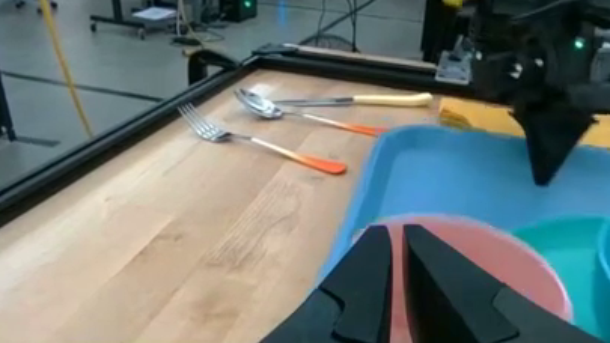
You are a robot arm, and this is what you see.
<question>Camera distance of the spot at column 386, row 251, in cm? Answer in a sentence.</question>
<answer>The distance from the camera to the spot at column 386, row 251 is 8.9 cm.</answer>
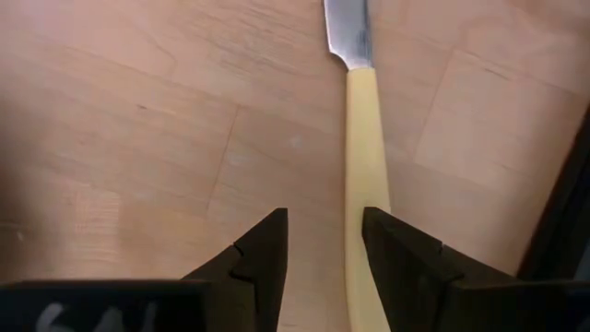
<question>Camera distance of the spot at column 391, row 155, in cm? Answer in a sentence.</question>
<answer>The distance from the camera to the spot at column 391, row 155 is 13.6 cm.</answer>
